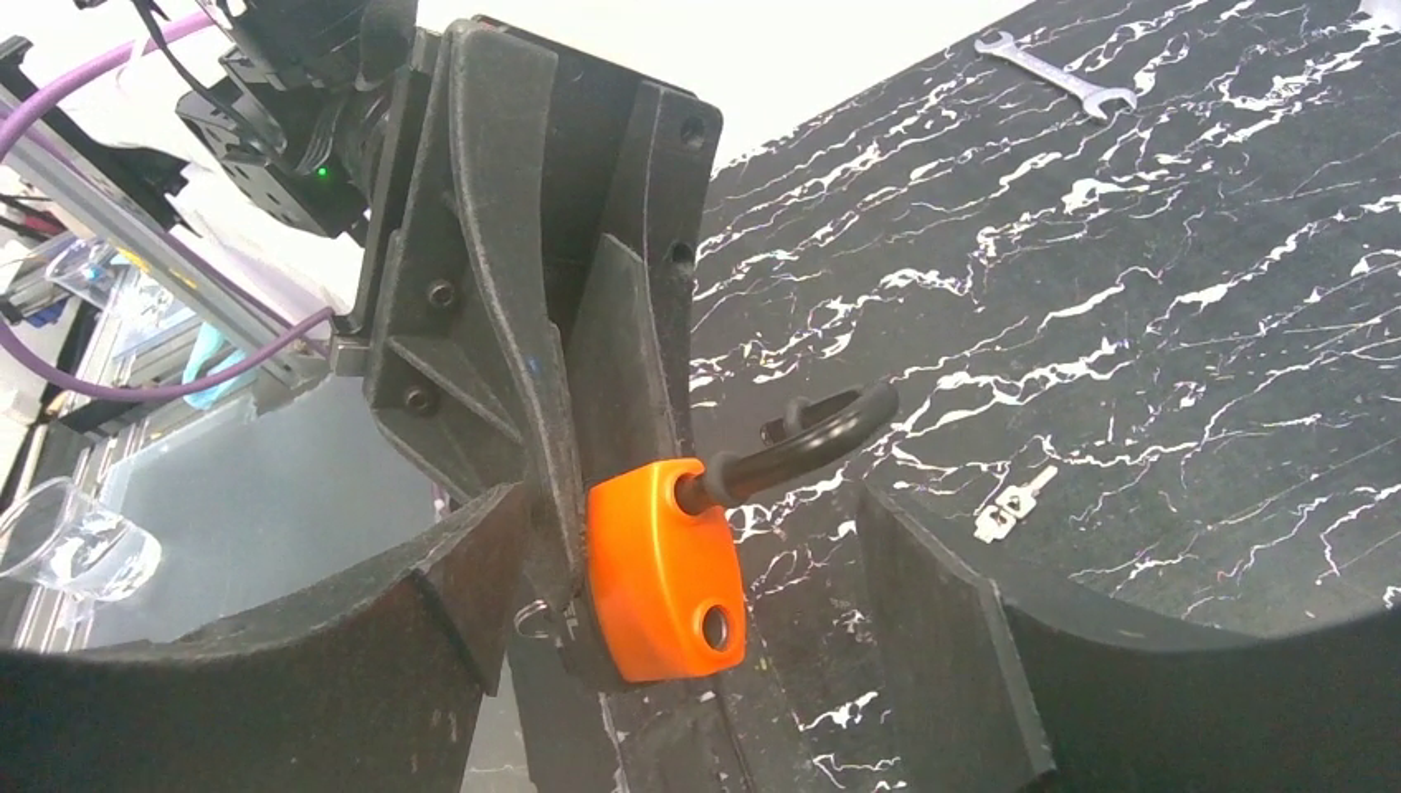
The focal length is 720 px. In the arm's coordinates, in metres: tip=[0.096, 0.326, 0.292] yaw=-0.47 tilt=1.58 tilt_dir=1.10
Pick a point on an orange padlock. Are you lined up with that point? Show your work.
Orange padlock: pixel (663, 560)
Going straight down, the gripper lands at: (692, 495)
Error right in the image ≈ -0.005 m
Error up in the image ≈ -0.017 m
Image right, in the arm's axes = (cos(yaw), sin(yaw)) = (cos(-0.47), sin(-0.47)) = (0.892, -0.453)
Image up, in the arm's axes = (-sin(yaw), cos(yaw)) = (0.453, 0.892)
Move = error right × image right + error up × image up = -0.005 × (0.892, -0.453) + (-0.017) × (0.453, 0.892) = (-0.012, -0.013) m
New position = tip + move = (0.096, 0.326) + (-0.012, -0.013) = (0.084, 0.313) m
Length of the move = √((-0.012)² + (-0.013)²) = 0.018 m
Lined up (within 0.02 m)? 0.018 < 0.02, so yes
